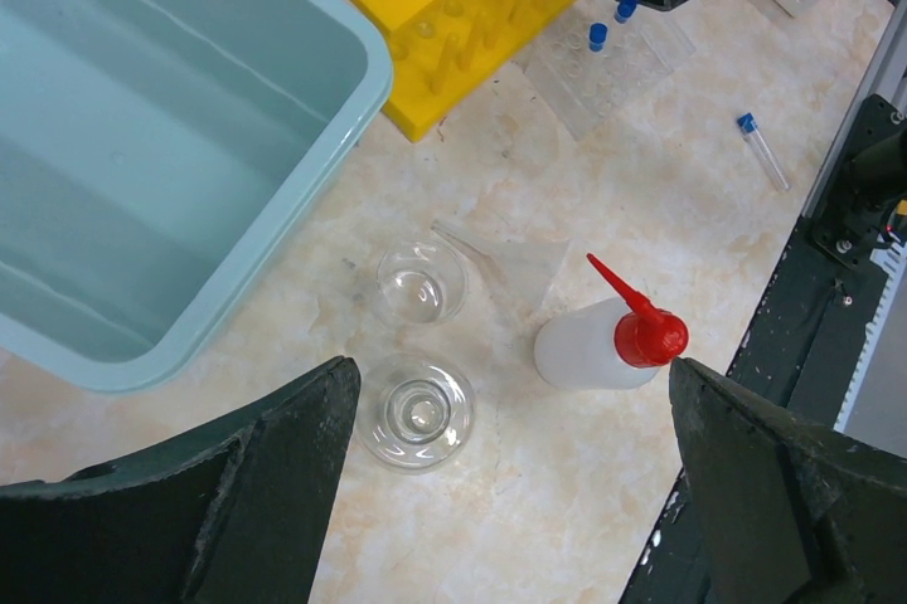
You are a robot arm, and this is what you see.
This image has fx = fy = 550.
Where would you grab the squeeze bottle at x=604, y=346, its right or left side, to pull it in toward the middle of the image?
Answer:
left
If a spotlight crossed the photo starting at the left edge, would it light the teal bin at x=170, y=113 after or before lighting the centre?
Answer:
before
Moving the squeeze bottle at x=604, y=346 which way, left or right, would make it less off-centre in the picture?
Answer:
left
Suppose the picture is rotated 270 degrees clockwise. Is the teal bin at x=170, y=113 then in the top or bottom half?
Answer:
bottom
